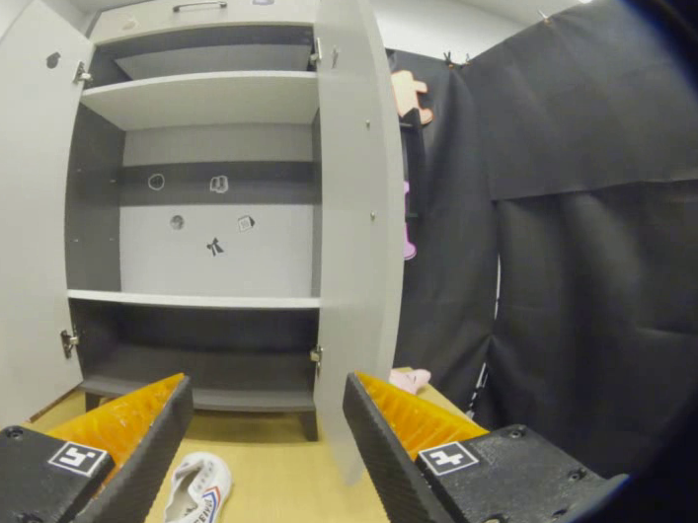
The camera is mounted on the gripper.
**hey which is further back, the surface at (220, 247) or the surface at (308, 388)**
surface at (220, 247)

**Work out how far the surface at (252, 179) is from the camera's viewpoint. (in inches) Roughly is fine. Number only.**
28

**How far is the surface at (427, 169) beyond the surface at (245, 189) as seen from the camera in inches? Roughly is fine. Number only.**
14

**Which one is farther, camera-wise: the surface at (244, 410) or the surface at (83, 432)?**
surface at (244, 410)

